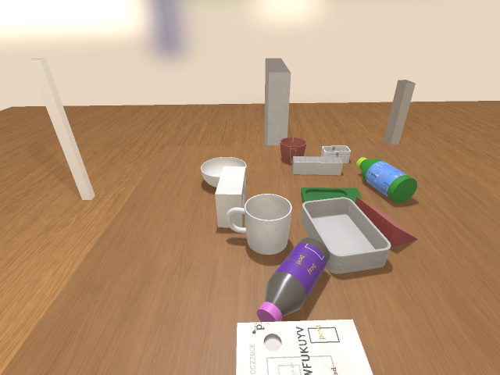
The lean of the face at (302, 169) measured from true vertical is 0 degrees.
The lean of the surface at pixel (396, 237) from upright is 0 degrees.
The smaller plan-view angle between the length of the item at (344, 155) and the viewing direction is 88 degrees.
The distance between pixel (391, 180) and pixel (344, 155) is 0.196 m.
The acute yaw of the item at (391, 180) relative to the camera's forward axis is 17 degrees.
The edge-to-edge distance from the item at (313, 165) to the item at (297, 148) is 0.017 m.
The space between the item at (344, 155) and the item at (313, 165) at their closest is 0.034 m.
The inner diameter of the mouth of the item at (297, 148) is 0.067 m.
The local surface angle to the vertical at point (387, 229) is 0 degrees.
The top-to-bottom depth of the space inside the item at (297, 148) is 0.050 m.
